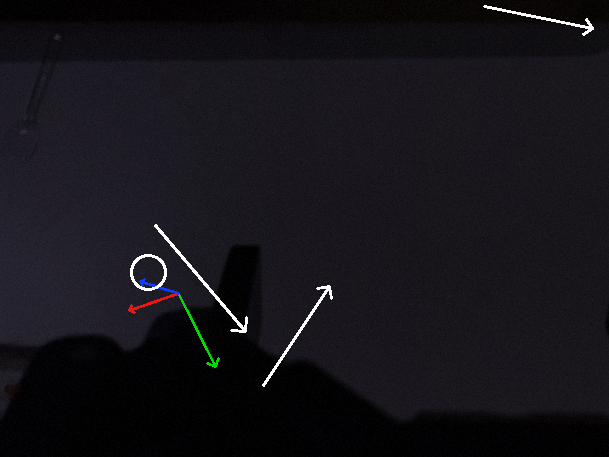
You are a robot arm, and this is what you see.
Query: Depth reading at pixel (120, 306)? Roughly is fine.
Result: 62 centimeters
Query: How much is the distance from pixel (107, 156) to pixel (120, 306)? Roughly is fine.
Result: 14 centimeters
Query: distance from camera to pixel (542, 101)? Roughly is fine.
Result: 65 centimeters
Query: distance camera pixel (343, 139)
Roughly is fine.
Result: 62 centimeters
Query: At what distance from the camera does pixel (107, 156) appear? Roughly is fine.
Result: 59 centimeters
